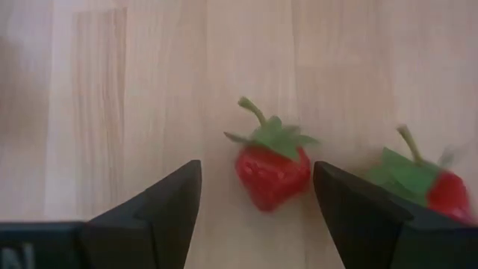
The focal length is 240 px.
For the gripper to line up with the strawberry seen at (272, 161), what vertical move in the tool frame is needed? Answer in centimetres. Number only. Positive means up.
+0.8

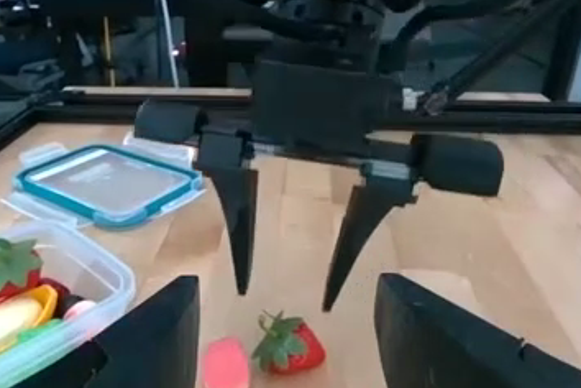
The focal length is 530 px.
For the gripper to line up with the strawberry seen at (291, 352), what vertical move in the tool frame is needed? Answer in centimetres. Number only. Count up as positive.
-11.9

